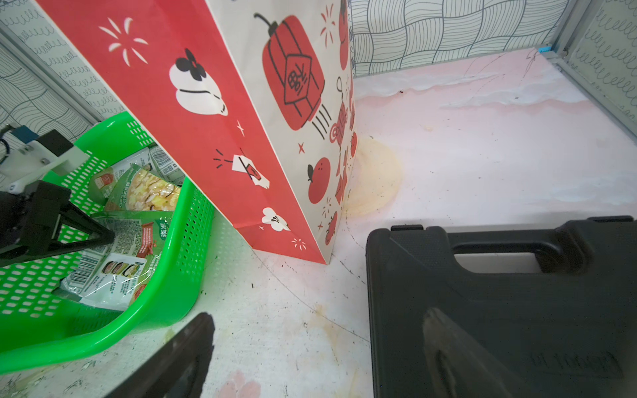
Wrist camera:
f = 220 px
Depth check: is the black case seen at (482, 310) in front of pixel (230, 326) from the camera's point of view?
yep

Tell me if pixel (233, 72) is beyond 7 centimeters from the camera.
yep

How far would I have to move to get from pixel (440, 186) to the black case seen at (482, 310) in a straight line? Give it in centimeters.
~17 centimeters

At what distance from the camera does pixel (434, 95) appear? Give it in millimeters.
~402 millimeters

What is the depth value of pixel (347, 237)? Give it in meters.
~0.28 meters

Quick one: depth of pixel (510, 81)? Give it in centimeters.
~38 centimeters

